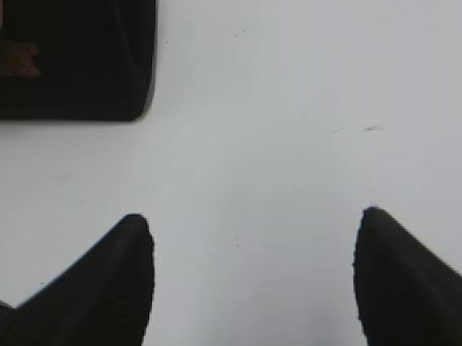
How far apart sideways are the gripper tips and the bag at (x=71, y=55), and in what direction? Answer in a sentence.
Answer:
The lateral offset of the bag at (x=71, y=55) from the gripper fingertips is 125 mm left.
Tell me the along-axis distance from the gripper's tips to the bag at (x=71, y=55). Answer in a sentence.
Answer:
The bag at (x=71, y=55) lies ahead of the gripper tips, along the gripper axis, by 250 mm.
